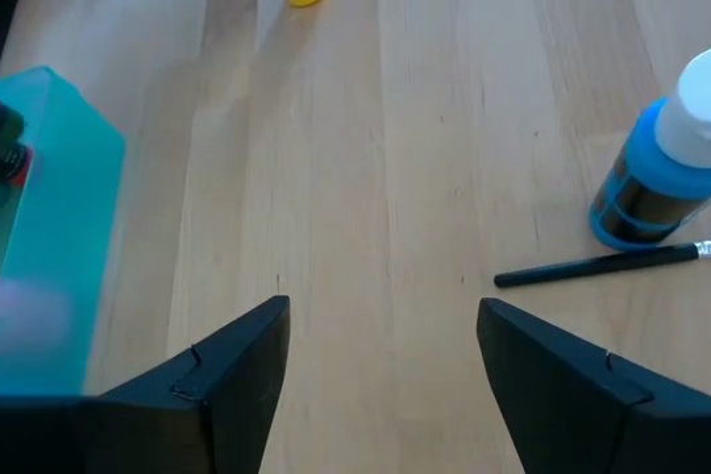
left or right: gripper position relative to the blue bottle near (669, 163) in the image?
left
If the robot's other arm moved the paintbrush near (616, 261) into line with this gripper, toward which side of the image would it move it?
left
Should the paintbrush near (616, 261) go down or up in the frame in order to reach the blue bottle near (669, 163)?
up
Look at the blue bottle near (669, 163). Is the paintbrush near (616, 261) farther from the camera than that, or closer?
farther
